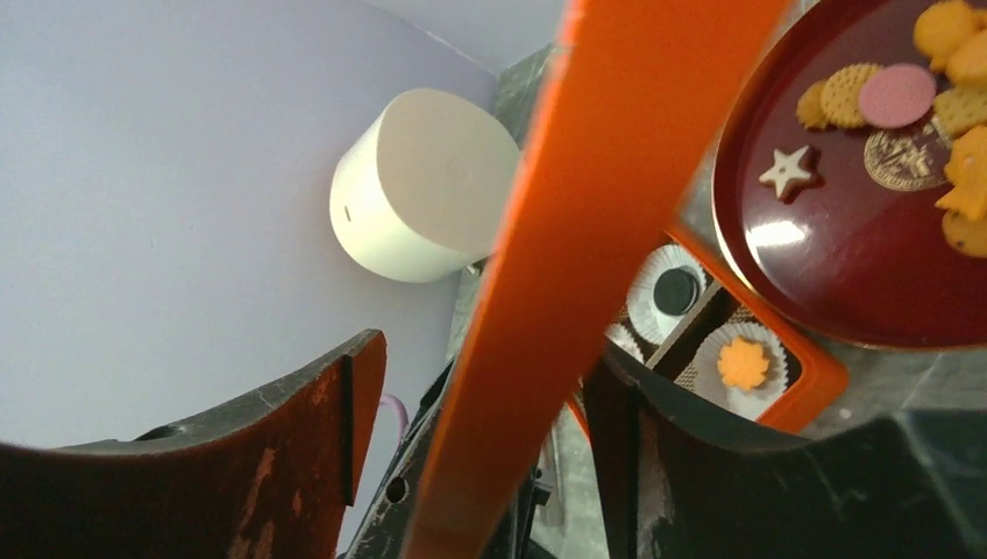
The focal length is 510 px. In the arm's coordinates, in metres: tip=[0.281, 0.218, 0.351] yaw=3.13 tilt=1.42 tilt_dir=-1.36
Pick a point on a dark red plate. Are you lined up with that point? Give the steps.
Dark red plate: at (840, 253)
Where the gripper would land if lowered vertically: (934, 430)
Gap right in the image ≈ -0.019 m
Gap up in the image ≈ 0.132 m
Image right, in the arm's axes = (cos(yaw), sin(yaw)) = (cos(3.13), sin(3.13)) = (-1.000, 0.012)
Image up, in the arm's axes = (-sin(yaw), cos(yaw)) = (-0.012, -1.000)
Move = gap right × image right + gap up × image up = -0.019 × (-1.000, 0.012) + 0.132 × (-0.012, -1.000) = (0.017, -0.132) m
Goal = tip + move = (0.281, 0.218) + (0.017, -0.132) = (0.298, 0.086) m
Length of the move = √(0.017² + (-0.132)²) = 0.133 m
Lined up (within 0.02 m)? 0.133 ≥ 0.02, so no
